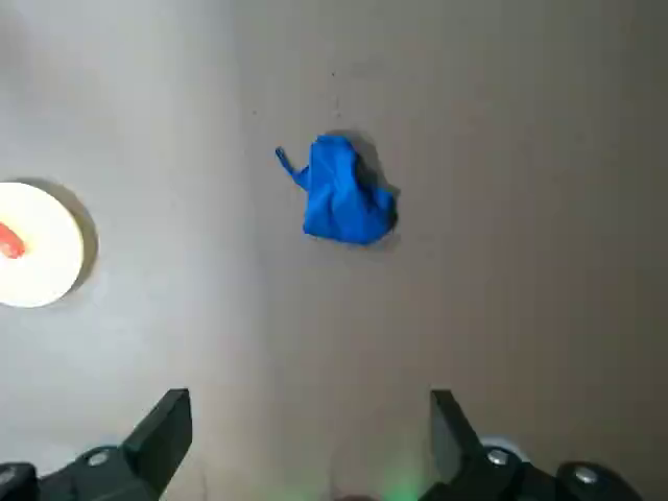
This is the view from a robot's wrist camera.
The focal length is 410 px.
To center on the blue cloth at (349, 211), the arm must translate right.
Depth-wise, along the approach, the blue cloth at (349, 211) lies in front of the fingers by 40.5cm.
The gripper's vertical error to the blue cloth at (349, 211), expressed in its own frame, is 6.4cm up.
